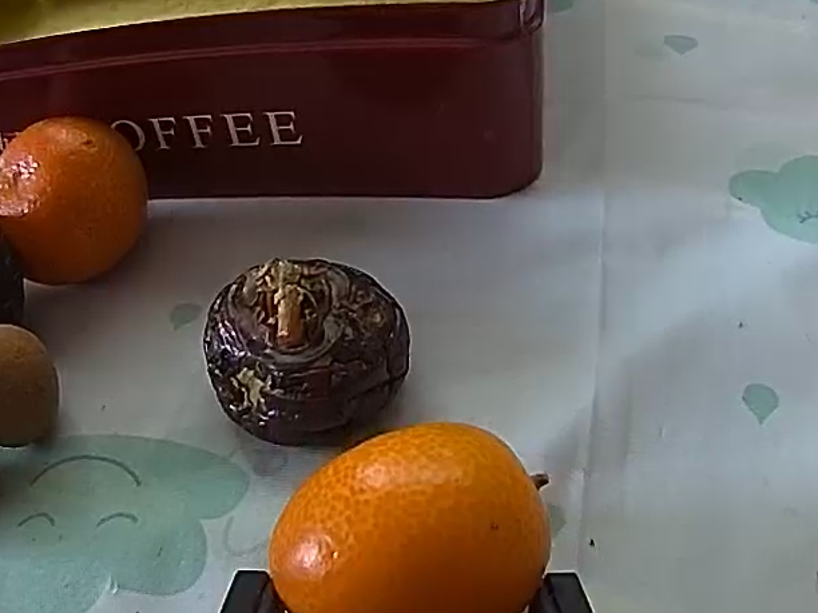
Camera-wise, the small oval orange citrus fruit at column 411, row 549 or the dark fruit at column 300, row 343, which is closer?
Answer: the small oval orange citrus fruit
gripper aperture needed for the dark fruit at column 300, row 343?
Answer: ~38 mm
